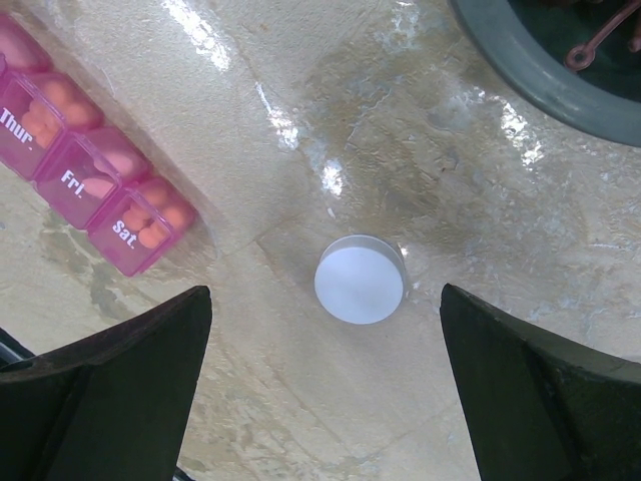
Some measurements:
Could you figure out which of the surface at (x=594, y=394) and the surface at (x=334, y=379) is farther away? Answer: the surface at (x=334, y=379)
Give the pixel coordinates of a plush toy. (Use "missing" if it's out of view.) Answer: missing
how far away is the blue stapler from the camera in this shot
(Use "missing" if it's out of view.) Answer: missing
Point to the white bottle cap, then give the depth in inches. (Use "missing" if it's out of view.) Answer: (x=361, y=280), 6.6 in
